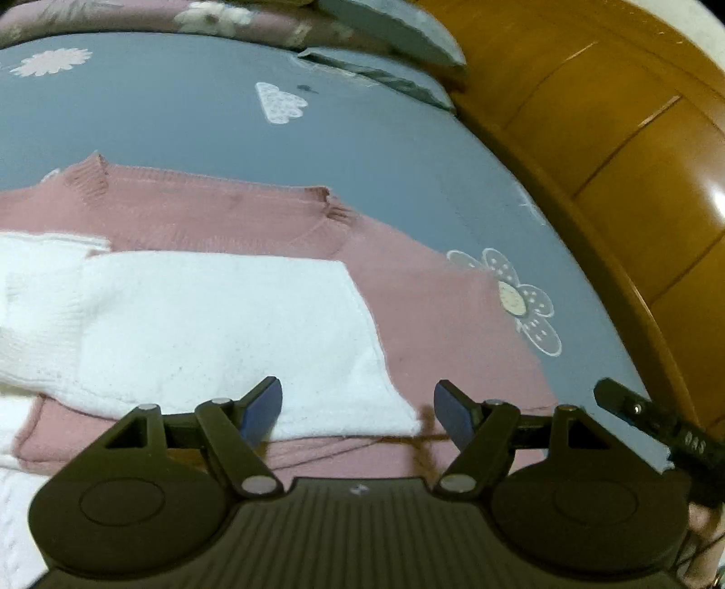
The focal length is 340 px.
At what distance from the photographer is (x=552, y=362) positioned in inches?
12.06

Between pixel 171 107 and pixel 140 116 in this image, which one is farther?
pixel 171 107

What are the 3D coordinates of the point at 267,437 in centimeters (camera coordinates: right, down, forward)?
(-4.0, 5.7, 13.5)

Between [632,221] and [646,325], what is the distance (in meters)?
0.189

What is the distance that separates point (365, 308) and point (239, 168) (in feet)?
0.546

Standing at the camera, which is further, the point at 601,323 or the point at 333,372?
the point at 601,323

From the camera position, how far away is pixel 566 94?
53.6 centimetres

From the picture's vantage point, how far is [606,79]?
0.459 m

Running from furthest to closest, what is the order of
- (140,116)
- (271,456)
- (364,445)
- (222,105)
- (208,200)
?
(222,105)
(140,116)
(208,200)
(364,445)
(271,456)

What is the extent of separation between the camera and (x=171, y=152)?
0.233 metres

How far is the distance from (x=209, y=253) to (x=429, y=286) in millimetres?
160

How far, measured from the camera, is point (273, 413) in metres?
0.128

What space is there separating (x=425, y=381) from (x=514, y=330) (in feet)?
0.419

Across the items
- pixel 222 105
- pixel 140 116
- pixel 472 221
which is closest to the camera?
pixel 140 116

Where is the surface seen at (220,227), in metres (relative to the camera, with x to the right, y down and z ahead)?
(-0.091, -0.052, 0.205)

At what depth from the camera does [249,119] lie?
0.318 metres

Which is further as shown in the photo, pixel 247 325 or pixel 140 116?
pixel 140 116

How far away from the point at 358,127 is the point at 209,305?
0.378 m

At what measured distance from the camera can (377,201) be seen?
324 mm

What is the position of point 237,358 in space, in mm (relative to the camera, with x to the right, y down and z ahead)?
(-57, 24, 150)

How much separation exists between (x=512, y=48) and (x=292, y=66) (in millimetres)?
592

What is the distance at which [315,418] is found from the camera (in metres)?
0.149

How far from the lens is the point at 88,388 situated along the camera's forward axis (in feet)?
0.348
